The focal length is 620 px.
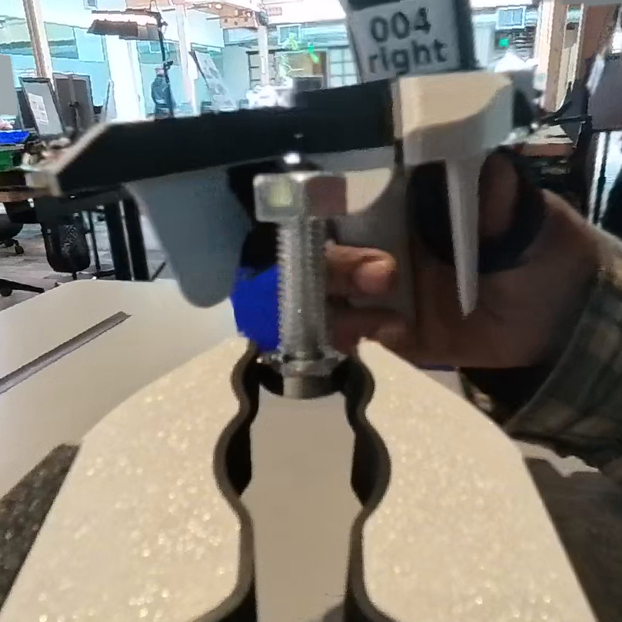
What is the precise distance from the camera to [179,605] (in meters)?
0.066

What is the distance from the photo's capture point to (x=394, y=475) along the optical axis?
8.8 centimetres

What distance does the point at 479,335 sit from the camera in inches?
9.67

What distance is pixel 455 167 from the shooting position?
14.8cm

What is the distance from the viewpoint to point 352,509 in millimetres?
361

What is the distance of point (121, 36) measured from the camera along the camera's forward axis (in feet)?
10.435

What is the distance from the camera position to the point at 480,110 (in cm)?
14.0
